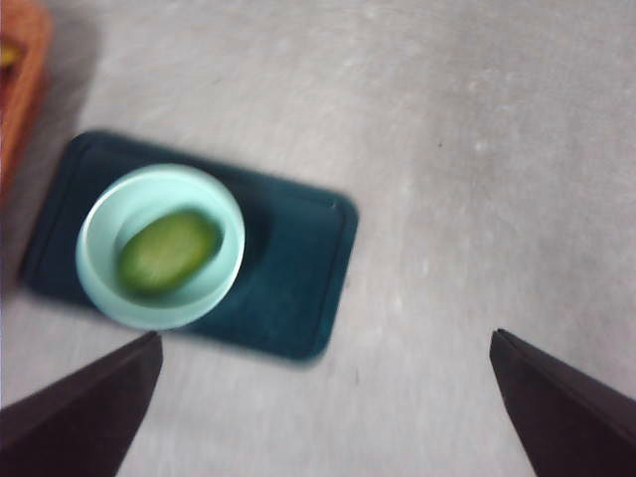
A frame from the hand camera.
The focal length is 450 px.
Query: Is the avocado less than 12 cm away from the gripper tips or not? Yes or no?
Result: No.
